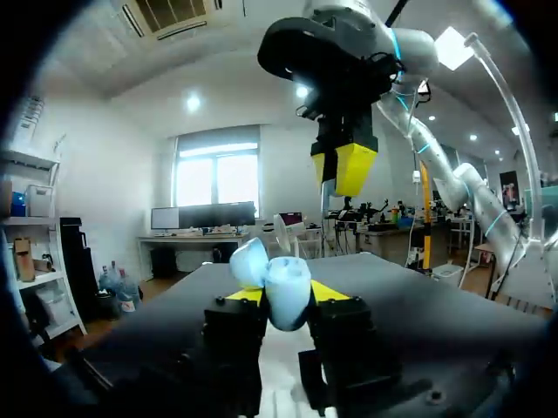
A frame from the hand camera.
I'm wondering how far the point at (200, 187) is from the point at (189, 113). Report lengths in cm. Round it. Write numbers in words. one hundred twenty-seven centimetres
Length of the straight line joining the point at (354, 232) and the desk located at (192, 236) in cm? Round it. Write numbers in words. one hundred ninety-one centimetres
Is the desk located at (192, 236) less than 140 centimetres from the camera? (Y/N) N
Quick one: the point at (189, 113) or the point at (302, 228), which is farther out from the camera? the point at (189, 113)
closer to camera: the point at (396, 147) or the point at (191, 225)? the point at (191, 225)
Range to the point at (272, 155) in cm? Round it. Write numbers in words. two hundred eighty-seven centimetres
